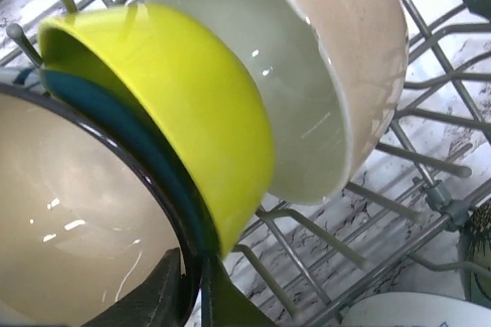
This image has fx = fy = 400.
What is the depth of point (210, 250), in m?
0.13
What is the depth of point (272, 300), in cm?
25.5
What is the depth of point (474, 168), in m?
0.27
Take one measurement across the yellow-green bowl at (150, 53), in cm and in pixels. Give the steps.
Actual span ~ 8.3 cm
Edge pixels: (93, 12), (264, 192)
Apparent span = sqrt((264 - 93)**2 + (192 - 12)**2) = 248 px
